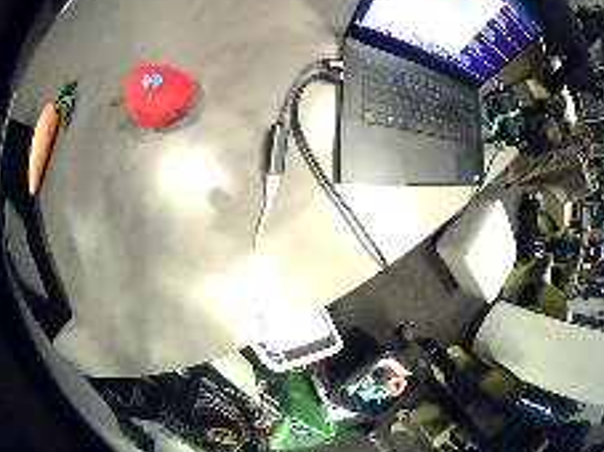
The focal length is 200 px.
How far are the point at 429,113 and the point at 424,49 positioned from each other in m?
0.125

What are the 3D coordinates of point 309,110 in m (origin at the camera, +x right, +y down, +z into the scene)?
(0.005, -0.161, 0.254)

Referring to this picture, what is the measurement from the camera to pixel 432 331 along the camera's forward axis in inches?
50.40

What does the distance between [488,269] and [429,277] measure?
391 millimetres

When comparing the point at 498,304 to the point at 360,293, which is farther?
the point at 498,304

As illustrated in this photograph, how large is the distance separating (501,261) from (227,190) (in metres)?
1.524

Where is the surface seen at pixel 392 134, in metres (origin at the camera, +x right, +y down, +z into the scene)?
(0.137, -0.141, 0.265)

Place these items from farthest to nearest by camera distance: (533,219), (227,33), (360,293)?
(533,219) → (360,293) → (227,33)

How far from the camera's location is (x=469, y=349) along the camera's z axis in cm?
142.1

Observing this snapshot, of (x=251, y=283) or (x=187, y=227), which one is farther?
(x=251, y=283)

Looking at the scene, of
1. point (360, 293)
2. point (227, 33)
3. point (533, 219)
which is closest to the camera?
point (227, 33)

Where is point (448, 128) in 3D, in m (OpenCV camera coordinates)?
(0.274, -0.179, 0.281)

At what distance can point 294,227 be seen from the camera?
28.3 centimetres

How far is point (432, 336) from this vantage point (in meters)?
1.285

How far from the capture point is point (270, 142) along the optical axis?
0.795 ft

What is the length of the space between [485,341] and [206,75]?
2.361 metres

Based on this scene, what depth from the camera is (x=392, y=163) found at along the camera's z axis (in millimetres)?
275

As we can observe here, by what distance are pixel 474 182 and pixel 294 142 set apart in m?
0.387

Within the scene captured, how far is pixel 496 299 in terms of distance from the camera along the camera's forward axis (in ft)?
4.628

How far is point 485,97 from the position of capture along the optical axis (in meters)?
0.289

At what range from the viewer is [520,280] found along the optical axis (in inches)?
52.03

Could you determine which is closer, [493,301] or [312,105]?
[312,105]

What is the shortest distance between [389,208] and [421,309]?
1.288m
